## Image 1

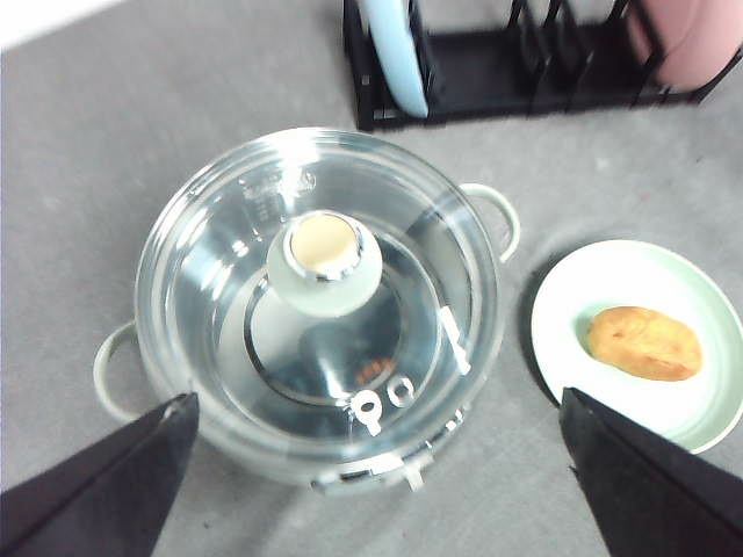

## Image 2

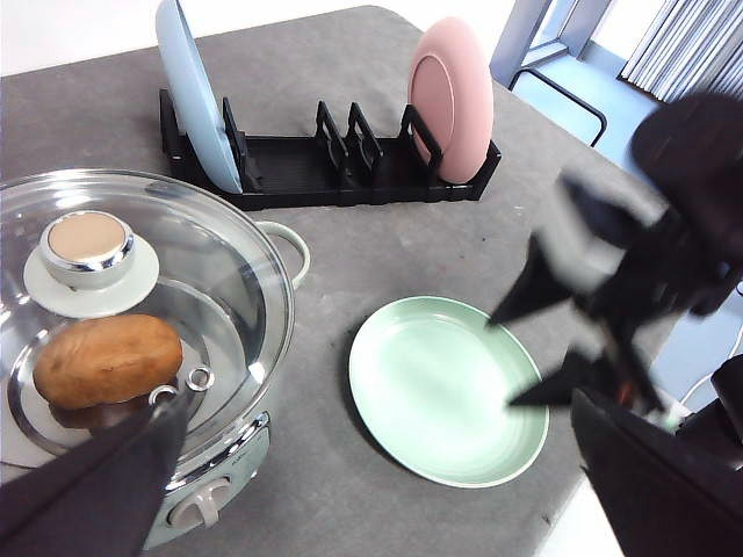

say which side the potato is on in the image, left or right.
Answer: left
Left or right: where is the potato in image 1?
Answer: right
